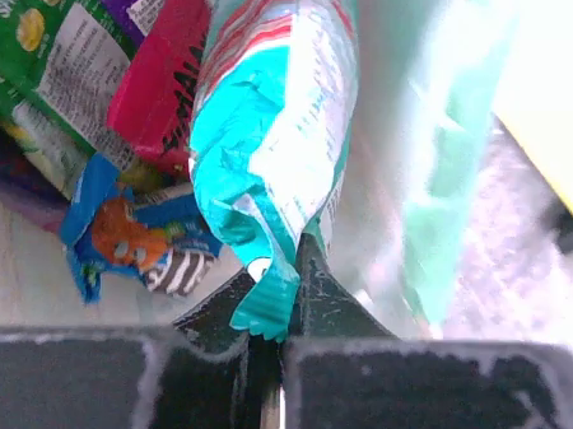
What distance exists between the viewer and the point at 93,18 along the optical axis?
0.662 ft

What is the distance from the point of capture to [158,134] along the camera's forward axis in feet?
0.674

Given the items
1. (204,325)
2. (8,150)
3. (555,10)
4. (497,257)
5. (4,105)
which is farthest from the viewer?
(497,257)

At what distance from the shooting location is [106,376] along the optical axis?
0.111ft

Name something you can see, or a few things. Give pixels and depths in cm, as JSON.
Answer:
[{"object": "blue-orange wrapper", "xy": [125, 239], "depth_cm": 22.2}, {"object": "small red packet", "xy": [163, 68], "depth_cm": 20.5}]

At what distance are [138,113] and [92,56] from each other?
0.034 meters

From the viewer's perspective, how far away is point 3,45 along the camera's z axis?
178 mm

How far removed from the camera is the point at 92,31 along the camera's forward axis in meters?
0.202

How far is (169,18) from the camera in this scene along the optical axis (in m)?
0.209

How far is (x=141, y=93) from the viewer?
0.197 metres

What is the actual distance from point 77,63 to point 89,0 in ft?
0.085

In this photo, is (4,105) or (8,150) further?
(8,150)

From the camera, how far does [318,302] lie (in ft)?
0.304

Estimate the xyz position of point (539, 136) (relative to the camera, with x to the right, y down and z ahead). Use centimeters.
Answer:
(17.0, -5.2, 32.4)

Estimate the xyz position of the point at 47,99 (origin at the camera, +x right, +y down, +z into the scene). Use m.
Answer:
(-0.091, -0.044, 0.193)

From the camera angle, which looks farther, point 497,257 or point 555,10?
point 497,257

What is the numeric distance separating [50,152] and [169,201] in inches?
2.08

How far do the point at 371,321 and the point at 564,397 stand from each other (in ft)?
0.172
